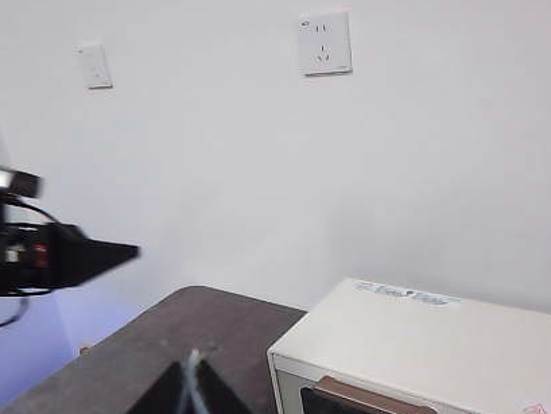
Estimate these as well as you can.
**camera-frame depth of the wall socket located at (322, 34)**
35.5 in.

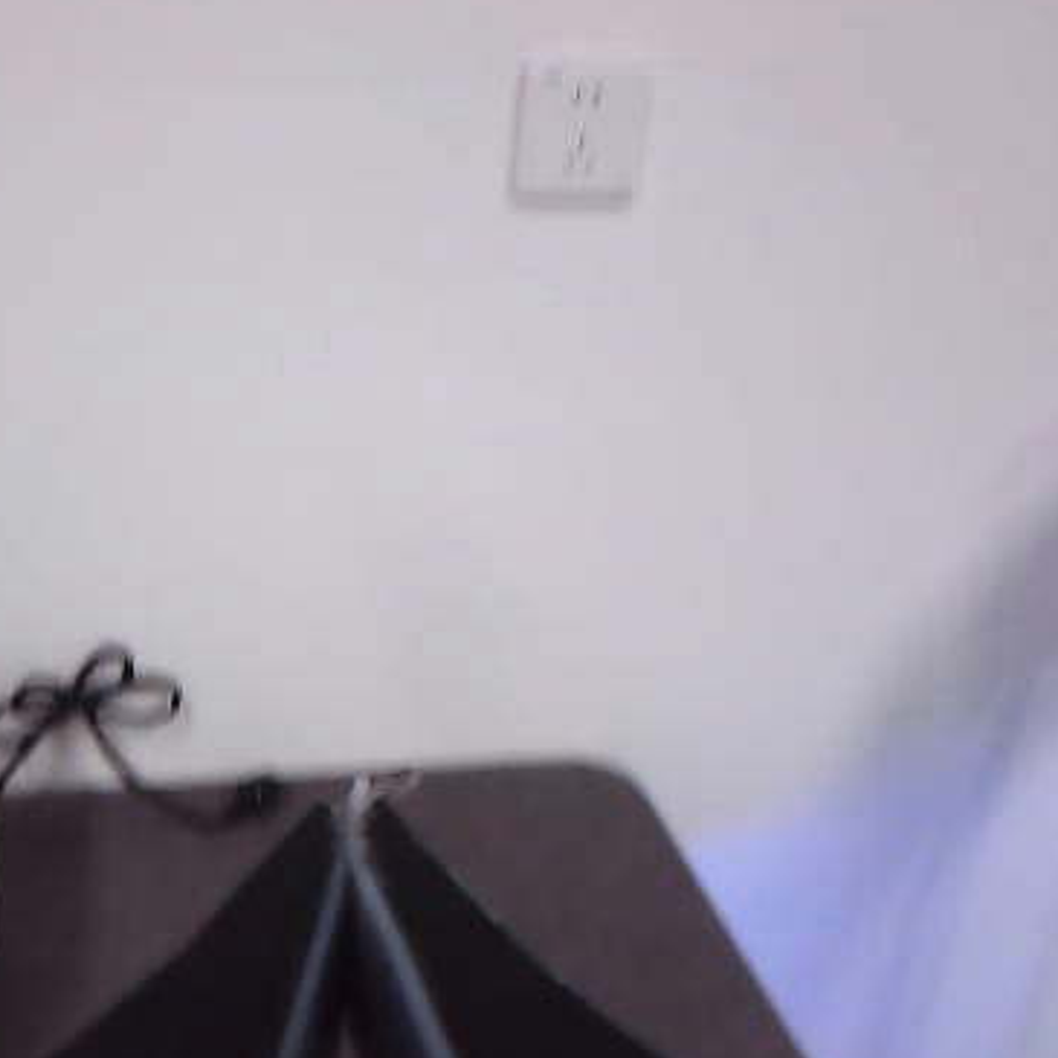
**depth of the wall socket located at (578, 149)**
34.4 in.

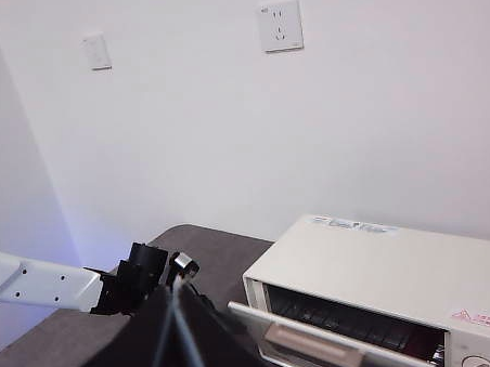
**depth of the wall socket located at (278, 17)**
35.4 in.

